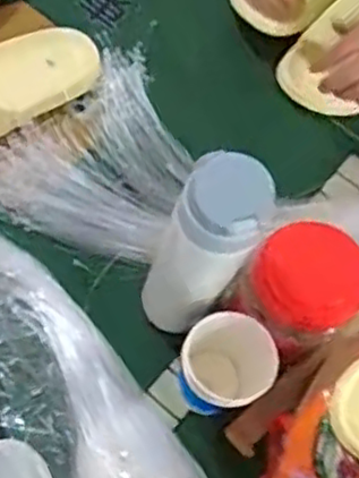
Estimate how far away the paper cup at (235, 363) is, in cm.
62.0
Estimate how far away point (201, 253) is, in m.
0.553
